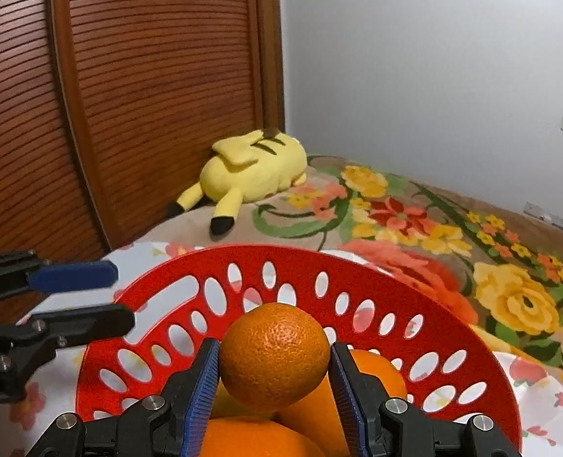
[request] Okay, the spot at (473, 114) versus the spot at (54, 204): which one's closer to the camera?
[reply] The spot at (54, 204)
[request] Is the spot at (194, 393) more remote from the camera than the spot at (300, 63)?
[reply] No
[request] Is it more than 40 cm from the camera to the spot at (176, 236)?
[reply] Yes
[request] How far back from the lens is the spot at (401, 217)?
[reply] 95.9 cm
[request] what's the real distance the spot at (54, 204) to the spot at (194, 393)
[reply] 77.4 cm
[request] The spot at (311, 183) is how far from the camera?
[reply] 108.4 cm
